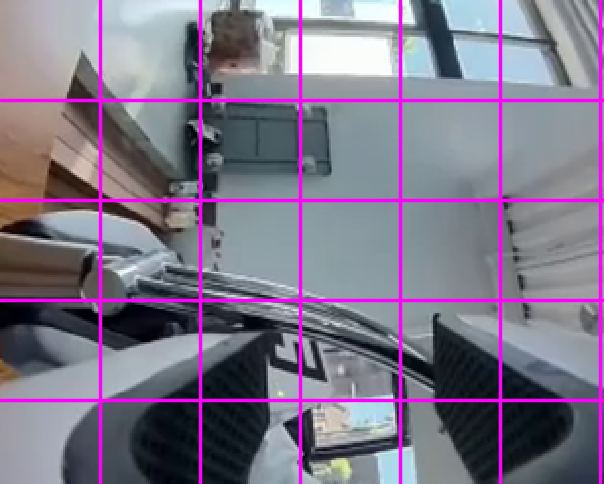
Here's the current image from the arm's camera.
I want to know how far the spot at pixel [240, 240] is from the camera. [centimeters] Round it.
about 276 centimeters
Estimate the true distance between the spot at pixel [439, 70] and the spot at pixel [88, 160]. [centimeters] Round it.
about 349 centimeters
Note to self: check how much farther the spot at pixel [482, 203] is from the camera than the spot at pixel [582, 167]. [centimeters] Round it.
about 101 centimeters
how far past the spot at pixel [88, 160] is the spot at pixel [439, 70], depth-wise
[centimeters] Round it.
about 176 centimeters
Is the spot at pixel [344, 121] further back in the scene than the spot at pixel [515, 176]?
yes
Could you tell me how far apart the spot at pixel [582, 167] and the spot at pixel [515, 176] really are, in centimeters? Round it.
about 56 centimeters
